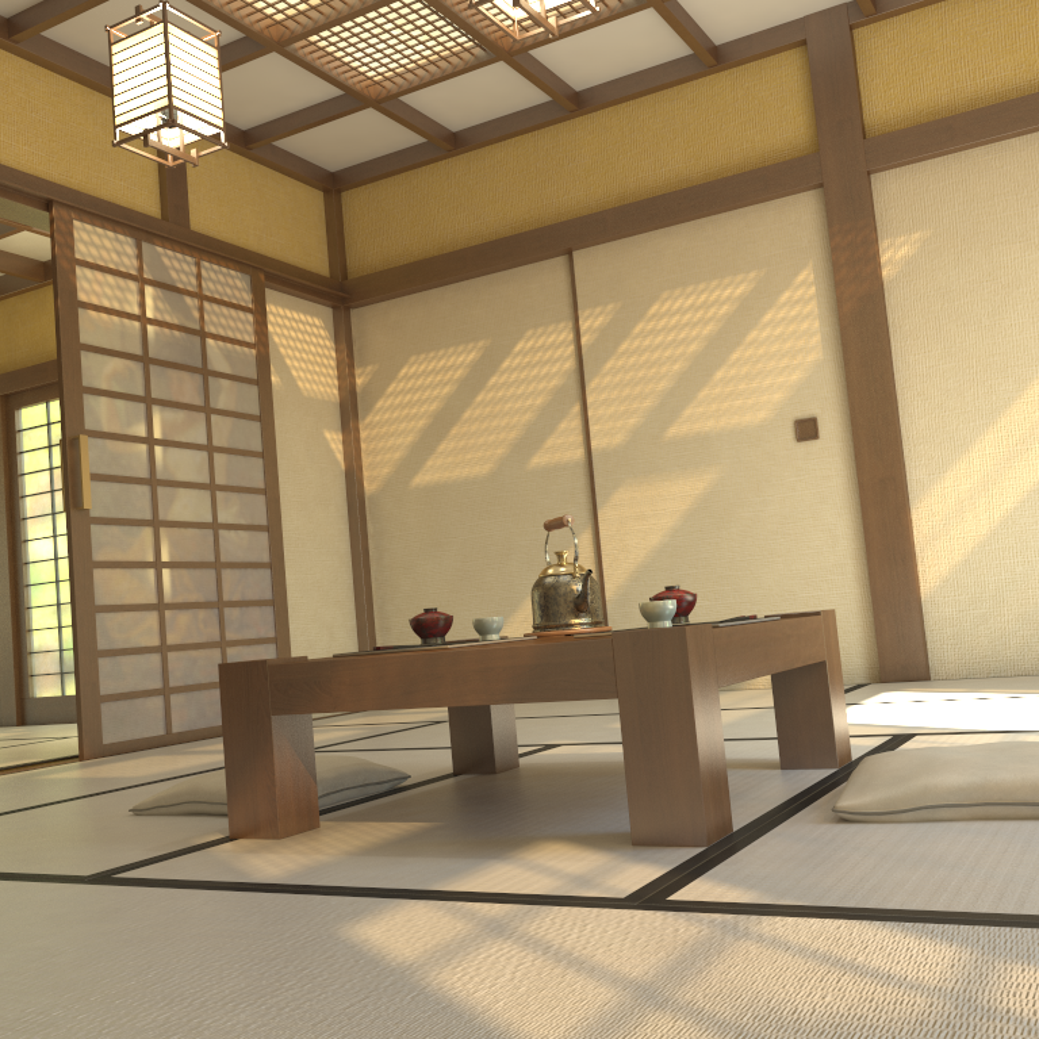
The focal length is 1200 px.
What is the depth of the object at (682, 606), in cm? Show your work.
Edges: (660, 591), (688, 620)
Actual span ≈ 8.6 cm
Apparent span = √((688 − 660)² + (620 − 591)²) = 40 px
Distance = focal length × actual span / apparent span = 1200 × 8.6 / 40 = 258.0 cm
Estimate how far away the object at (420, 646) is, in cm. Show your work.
Edges: (332, 655), (536, 637)
Actual span ≈ 46.5 cm
Apparent span = √((536 − 332)² + (655 − 637)²) = 205 px
Distance = focal length × actual span / apparent span = 1200 × 46.5 / 205 = 272.2 cm
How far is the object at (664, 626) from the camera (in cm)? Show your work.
Edges: (564, 635), (780, 617)
Actual span ≈ 44.6 cm
Apparent span = √((780 − 564)² + (635 − 617)²) = 217 px
Distance = focal length × actual span / apparent span = 1200 × 44.6 / 217 = 246.6 cm
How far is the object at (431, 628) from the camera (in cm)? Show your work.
Edges: (409, 622), (453, 622)
Actual span ≈ 9.9 cm
Apparent span = 453 − 409 = 44 px
Distance = focal length × actual span / apparent span = 1200 × 9.9 / 44 = 270.0 cm
